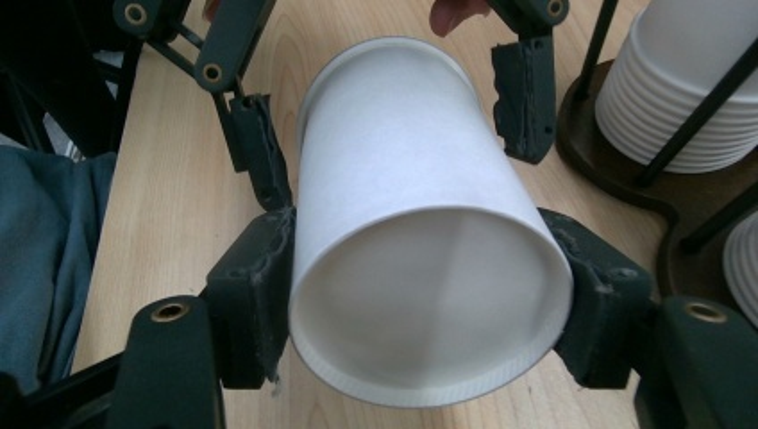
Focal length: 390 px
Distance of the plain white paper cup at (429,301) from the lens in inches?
2.9
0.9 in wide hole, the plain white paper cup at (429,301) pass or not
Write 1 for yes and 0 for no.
0
